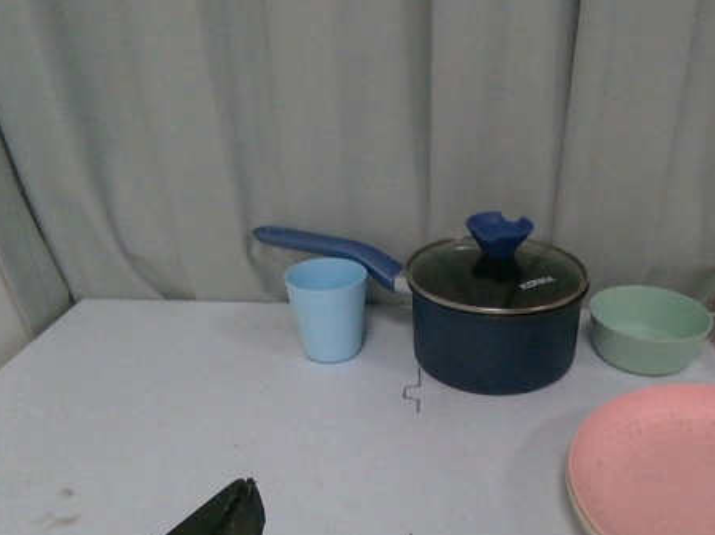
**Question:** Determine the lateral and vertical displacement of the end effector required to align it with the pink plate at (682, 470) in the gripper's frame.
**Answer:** right 6.6 inches, down 9.8 inches

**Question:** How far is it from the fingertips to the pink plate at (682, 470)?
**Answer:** about 16.5 inches

